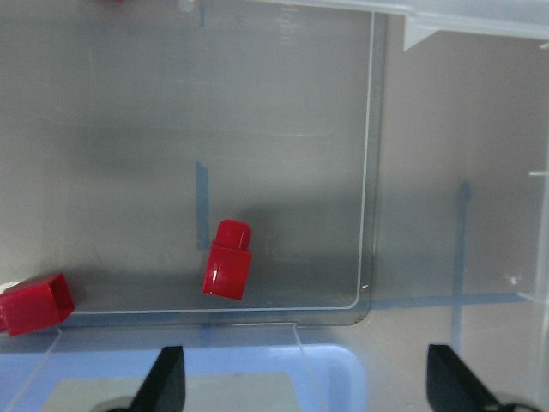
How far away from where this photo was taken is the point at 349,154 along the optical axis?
0.35 m

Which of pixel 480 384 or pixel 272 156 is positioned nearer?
pixel 480 384

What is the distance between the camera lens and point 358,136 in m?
0.35

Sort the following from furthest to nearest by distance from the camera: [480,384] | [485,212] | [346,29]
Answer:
[485,212] → [346,29] → [480,384]

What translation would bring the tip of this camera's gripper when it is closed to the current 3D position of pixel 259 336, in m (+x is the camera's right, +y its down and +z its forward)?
(-0.027, 0.051, 0.174)

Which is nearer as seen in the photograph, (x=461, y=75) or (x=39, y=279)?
(x=39, y=279)

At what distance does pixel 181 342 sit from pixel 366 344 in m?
0.17

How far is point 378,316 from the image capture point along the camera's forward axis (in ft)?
1.20

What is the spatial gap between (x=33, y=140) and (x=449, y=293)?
15.03 inches

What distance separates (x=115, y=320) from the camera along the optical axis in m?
0.33

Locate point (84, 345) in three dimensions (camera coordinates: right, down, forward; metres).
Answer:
(-0.152, 0.110, 0.312)

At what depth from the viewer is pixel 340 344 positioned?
1.167 ft

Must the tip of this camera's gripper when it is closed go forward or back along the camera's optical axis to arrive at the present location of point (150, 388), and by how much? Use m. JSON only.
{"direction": "back", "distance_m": 0.045}

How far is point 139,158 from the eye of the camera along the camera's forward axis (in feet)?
1.05

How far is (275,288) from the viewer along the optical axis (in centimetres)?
34.7

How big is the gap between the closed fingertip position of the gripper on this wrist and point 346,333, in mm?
213

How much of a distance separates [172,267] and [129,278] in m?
0.04

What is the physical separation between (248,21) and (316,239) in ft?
0.63

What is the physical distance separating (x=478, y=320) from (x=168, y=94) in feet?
1.15

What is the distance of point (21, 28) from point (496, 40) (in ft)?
1.31

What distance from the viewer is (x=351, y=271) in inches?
14.06

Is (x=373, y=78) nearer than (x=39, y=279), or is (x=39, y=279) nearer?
(x=39, y=279)

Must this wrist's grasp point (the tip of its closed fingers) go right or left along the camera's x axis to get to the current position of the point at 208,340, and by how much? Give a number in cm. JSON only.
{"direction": "left", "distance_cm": 6.9}

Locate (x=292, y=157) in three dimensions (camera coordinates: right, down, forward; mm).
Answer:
(13, -41, 339)

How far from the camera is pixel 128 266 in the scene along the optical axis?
0.33 meters

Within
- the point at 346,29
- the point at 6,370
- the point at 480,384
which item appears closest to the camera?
the point at 480,384

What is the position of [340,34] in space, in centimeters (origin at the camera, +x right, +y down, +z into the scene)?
(5.3, -14.5, 33.7)
